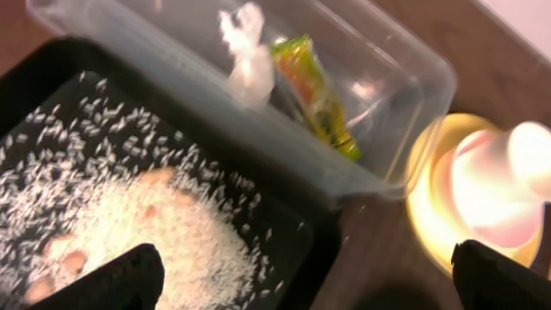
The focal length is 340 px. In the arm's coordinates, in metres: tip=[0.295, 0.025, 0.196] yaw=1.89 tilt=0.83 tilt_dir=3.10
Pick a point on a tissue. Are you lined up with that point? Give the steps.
Tissue: at (246, 48)
Going straight down, the gripper lands at: (214, 252)
Error right in the picture ≈ 0.007 m
Error up in the picture ≈ 0.171 m
Picture right, in the arm's axes = (cos(yaw), sin(yaw)) = (cos(1.89), sin(1.89)) = (-0.314, 0.949)
Picture up, in the arm's axes = (-sin(yaw), cos(yaw)) = (-0.949, -0.314)
Move = error right × picture right + error up × picture up = 0.007 × (-0.314, 0.949) + 0.171 × (-0.949, -0.314) = (-0.164, -0.047) m
Target = tip + move = (0.295, 0.025) + (-0.164, -0.047) = (0.131, -0.022) m
Distance to move = √((-0.164)² + (-0.047)²) = 0.171 m
Lined up (within 0.02 m)? 0.171 ≥ 0.02, so no
